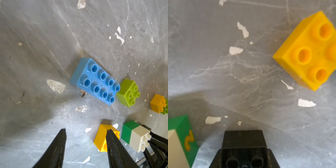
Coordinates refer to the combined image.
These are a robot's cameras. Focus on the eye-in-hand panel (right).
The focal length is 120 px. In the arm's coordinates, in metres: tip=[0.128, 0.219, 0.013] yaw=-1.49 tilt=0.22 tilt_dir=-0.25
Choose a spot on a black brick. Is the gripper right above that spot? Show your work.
Black brick: at (243, 139)
Where the gripper would land: (243, 155)
Gap right in the picture ≈ -0.001 m
Gap up in the picture ≈ 0.017 m
Picture right, in the arm's axes = (cos(yaw), sin(yaw)) = (cos(-1.49), sin(-1.49)) = (0.081, -0.997)
Picture up, in the arm's axes = (-sin(yaw), cos(yaw)) = (0.997, 0.081)
Move = gap right × picture right + gap up × picture up = -0.001 × (0.081, -0.997) + 0.017 × (0.997, 0.081) = (0.017, 0.002) m
New position = tip + move = (0.128, 0.219) + (0.017, 0.002) = (0.145, 0.221) m
Distance to move = √(0.017² + 0.002²) = 0.017 m
Lined up (within 0.02 m)? 0.017 < 0.02, so yes
